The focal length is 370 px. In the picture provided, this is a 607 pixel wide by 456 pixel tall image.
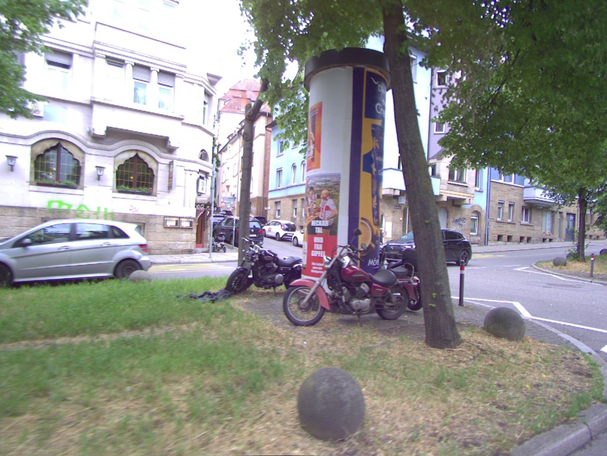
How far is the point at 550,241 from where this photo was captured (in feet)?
110

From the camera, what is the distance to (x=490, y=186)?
32165 millimetres

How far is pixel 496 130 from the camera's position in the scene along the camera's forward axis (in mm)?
5388

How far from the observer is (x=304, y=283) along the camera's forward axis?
5125 mm

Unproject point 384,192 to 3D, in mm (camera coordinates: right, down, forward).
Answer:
(5312, -2262, 24959)

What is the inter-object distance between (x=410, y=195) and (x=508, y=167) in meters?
2.32

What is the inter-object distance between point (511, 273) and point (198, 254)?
12.4 meters

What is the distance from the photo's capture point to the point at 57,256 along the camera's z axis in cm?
849

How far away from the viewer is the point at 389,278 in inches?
220

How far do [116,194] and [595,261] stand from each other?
69.6ft

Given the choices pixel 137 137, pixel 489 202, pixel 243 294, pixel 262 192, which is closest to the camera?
pixel 243 294

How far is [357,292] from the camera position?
17.9ft

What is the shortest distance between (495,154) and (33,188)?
16.0 metres

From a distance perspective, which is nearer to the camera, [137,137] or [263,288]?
[263,288]

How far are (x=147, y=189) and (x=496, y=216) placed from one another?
2867 cm

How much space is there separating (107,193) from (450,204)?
934 inches

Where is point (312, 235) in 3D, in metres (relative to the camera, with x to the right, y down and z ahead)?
(0.14, 0.12, 6.28)

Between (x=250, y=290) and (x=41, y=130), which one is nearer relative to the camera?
(x=250, y=290)

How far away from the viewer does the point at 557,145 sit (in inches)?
214

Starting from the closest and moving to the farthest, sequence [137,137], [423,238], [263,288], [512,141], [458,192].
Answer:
[423,238]
[512,141]
[263,288]
[137,137]
[458,192]

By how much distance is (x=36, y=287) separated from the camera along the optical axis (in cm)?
677

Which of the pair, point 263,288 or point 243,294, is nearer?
point 243,294

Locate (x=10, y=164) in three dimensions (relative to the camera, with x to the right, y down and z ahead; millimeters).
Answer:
(-11300, -2340, 13801)
